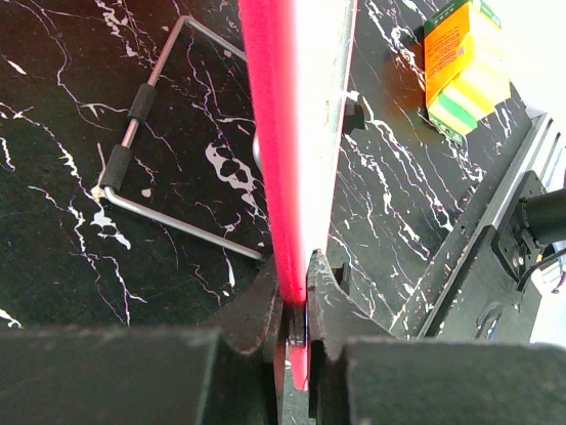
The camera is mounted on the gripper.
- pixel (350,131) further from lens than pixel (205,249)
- yes
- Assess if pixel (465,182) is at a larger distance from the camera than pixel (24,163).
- yes
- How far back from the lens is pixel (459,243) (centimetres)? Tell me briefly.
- 42.5cm or so.
